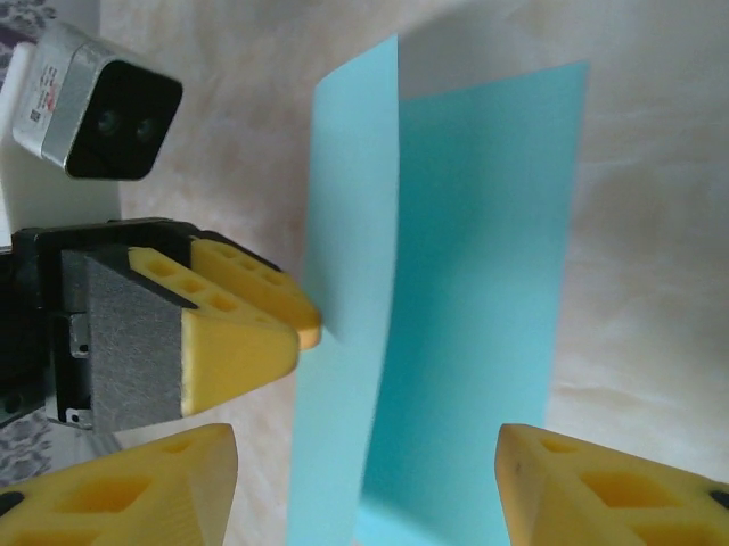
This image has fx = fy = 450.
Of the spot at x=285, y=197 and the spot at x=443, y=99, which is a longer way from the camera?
the spot at x=285, y=197
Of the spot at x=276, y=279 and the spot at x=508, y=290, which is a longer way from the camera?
the spot at x=276, y=279
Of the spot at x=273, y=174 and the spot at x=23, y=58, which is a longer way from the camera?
the spot at x=273, y=174
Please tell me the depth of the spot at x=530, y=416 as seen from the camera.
approx. 142 mm
